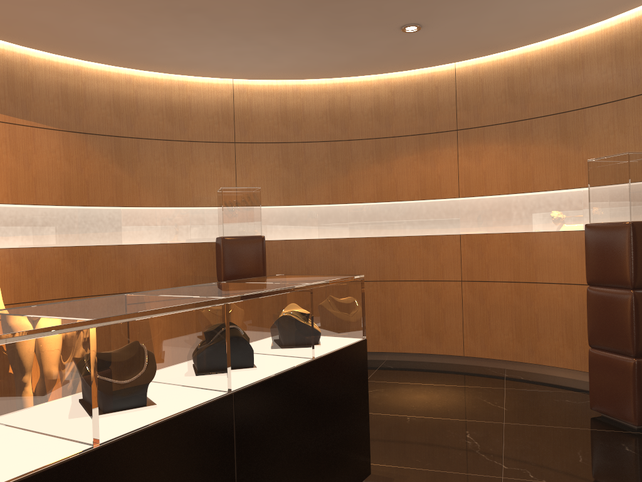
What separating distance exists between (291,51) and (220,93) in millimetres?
1293

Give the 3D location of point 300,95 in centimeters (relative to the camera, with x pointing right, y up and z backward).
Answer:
(-24, 173, -659)

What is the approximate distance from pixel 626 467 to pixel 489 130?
3.62m

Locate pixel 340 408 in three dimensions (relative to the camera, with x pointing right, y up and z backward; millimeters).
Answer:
(105, -888, -2954)

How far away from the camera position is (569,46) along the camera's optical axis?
17.5 feet

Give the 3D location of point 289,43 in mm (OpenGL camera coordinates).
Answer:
(-301, 1876, -5290)

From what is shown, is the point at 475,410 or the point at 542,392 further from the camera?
the point at 542,392

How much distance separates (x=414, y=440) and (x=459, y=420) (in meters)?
0.57

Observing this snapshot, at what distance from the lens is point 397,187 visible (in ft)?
21.1

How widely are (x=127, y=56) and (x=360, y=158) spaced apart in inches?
107

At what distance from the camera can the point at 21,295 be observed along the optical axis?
5.18 meters

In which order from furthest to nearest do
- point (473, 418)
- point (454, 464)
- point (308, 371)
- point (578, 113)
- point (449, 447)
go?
point (578, 113)
point (473, 418)
point (449, 447)
point (454, 464)
point (308, 371)

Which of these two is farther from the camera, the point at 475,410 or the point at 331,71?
the point at 331,71

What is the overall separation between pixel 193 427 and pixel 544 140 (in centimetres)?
477

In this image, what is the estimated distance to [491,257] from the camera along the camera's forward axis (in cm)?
595

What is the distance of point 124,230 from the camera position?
5936mm

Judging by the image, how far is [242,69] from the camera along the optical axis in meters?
6.06

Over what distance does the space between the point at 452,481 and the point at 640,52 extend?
3919 millimetres

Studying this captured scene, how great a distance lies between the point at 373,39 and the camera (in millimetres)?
5242

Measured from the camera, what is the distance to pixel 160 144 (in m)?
6.16

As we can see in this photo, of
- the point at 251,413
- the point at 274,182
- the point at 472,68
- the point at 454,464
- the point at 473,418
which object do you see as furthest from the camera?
the point at 274,182

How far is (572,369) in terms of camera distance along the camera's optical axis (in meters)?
5.39

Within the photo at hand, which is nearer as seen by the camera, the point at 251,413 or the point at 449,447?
the point at 251,413
